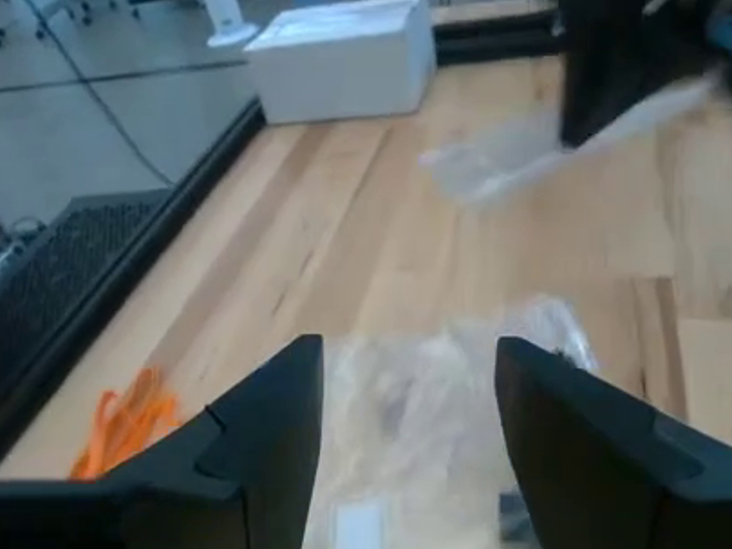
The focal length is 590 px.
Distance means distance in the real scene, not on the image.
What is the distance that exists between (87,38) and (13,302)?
12.710 feet

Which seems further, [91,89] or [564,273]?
[91,89]

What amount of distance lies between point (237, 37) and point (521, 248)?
3.14m

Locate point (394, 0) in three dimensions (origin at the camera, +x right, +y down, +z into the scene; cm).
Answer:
(2.8, -26.1, 55.2)

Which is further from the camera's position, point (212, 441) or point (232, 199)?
point (232, 199)

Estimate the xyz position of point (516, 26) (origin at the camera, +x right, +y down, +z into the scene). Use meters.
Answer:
(0.157, -0.260, 0.607)

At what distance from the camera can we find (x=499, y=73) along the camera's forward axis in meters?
0.57

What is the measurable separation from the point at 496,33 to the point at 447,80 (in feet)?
0.27

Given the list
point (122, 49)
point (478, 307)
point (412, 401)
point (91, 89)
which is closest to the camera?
point (412, 401)

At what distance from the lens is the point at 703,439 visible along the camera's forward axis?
68 millimetres

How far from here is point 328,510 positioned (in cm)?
27.1

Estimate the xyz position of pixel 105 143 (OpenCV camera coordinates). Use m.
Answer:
(-1.127, -0.568, 2.505)

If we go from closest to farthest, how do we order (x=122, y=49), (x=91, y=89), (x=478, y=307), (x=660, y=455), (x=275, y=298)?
(x=660, y=455)
(x=478, y=307)
(x=275, y=298)
(x=91, y=89)
(x=122, y=49)

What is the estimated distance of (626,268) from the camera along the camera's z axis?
34.4 centimetres

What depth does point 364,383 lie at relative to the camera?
322 mm

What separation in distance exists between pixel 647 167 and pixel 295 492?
40.5 cm

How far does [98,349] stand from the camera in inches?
15.45

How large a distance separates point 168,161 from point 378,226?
6.552 ft

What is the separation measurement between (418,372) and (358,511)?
0.08m

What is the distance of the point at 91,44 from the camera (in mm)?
3822

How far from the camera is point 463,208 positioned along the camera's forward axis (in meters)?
0.42

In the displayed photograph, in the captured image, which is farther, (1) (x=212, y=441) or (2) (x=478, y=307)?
(2) (x=478, y=307)

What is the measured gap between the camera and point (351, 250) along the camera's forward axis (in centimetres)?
41.5
